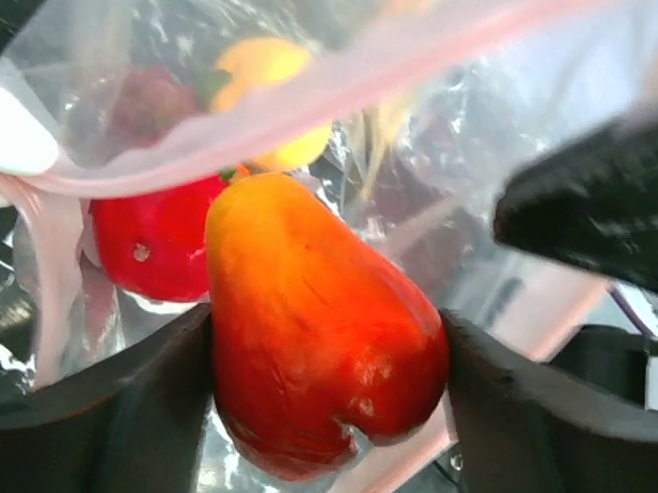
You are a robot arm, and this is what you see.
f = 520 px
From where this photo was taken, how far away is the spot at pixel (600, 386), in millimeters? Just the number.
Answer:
355
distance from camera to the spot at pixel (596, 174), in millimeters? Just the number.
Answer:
87
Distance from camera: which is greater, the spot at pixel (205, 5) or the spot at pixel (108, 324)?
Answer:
spot at pixel (205, 5)
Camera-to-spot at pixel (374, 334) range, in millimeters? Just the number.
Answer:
112
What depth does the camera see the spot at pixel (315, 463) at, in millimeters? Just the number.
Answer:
111
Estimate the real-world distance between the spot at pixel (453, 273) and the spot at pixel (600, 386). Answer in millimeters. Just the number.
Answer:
153
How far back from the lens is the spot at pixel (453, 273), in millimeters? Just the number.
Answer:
464
